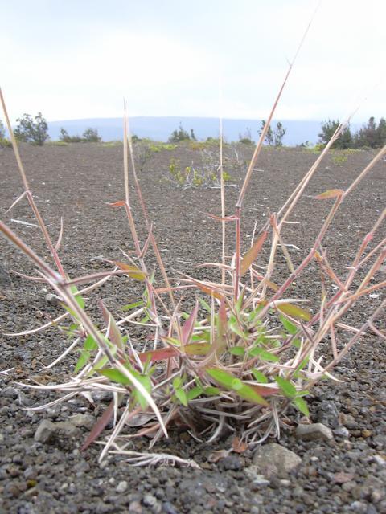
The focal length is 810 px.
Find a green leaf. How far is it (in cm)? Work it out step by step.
Pixel: (236, 385)
Edge pixels: (207, 369), (267, 404)
Apparent span = √((267 − 207)² + (404 − 369)²) = 69 px
Actual span ≈ 5.8 cm
Depth = focal length × actual span / apparent span = 810 × 5.8 / 69 = 68.1 cm
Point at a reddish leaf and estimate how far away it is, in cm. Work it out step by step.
Pixel: (99, 426)
Edge pixels: (82, 450), (113, 400)
Apparent span = √((113 − 82)² + (450 − 400)²) = 59 px
Actual span ≈ 5.2 cm
Depth = focal length × actual span / apparent span = 810 × 5.2 / 59 = 71.4 cm
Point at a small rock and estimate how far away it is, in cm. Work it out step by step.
Pixel: (275, 459)
Edge pixels: (253, 457), (300, 463)
Apparent span = √((300 − 253)² + (463 − 457)²) = 47 px
Actual span ≈ 4.1 cm
Depth = focal length × actual span / apparent span = 810 × 4.1 / 47 = 70.7 cm
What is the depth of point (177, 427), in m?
0.760
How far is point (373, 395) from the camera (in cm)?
85.7
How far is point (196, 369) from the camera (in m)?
0.697
